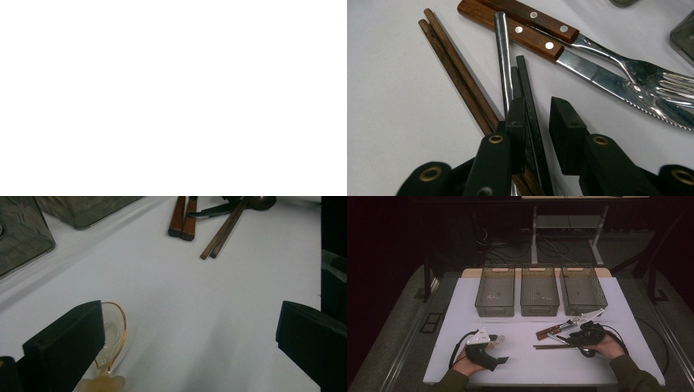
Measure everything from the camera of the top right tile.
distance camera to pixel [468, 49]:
5.8 inches
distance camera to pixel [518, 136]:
2.8 inches
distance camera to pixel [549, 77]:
5.1 inches
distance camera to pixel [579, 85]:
5.0 inches
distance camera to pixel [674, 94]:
4.5 inches
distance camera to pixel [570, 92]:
4.9 inches
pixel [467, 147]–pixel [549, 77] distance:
3.0 inches
